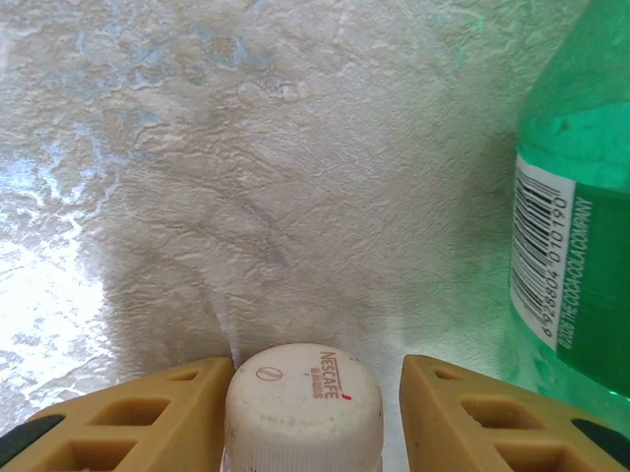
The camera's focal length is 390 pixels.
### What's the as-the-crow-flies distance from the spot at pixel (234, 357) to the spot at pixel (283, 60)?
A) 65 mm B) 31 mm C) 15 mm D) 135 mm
A)

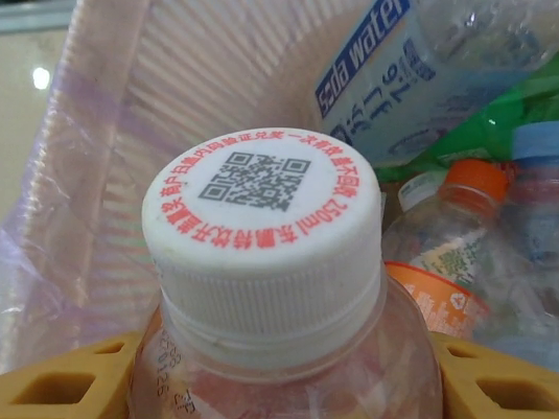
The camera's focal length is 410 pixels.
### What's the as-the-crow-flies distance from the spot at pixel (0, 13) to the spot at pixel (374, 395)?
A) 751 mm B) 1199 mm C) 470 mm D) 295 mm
A)

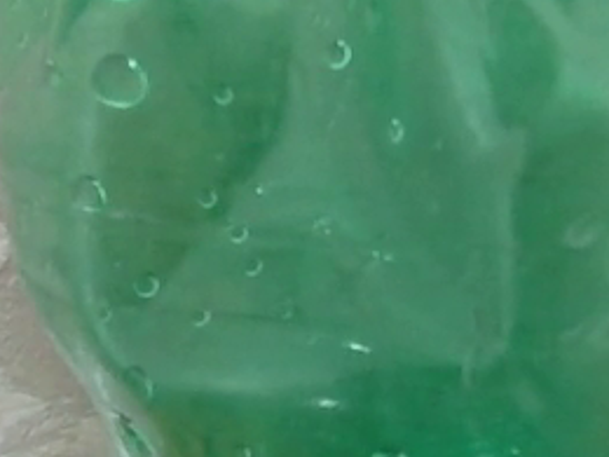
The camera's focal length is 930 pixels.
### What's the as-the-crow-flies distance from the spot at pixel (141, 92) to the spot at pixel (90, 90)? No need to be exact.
4 mm.

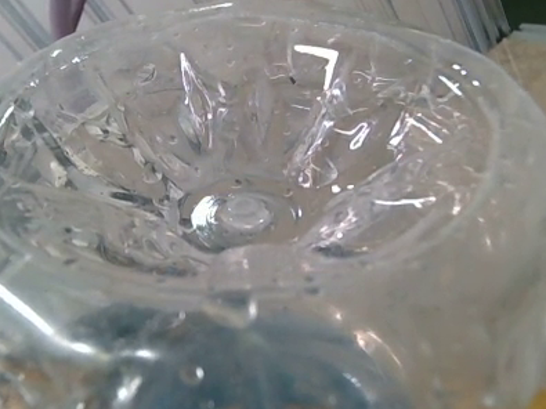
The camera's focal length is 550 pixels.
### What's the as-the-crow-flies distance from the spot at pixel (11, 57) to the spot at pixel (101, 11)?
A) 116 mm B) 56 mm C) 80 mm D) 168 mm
A)

